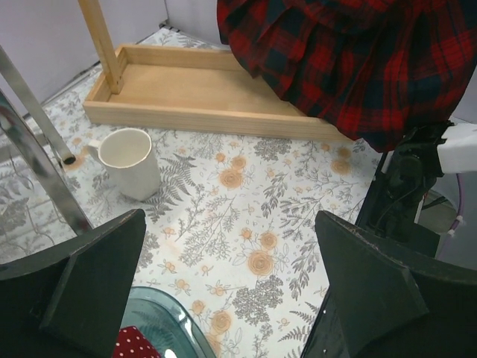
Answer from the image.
The straight-line distance between the white cup at pixel <124, 152> and the plaid cloth at pixel <380, 68> is 41.8 centimetres.
In the real world, the longest dimension of the white cup at pixel <124, 152> is about 12.2 centimetres.
The distance from the camera to the plaid cloth at pixel <380, 68> comes out to 43.0 centimetres.
The white cup at pixel <124, 152> lies at roughly 48.1 centimetres from the camera.
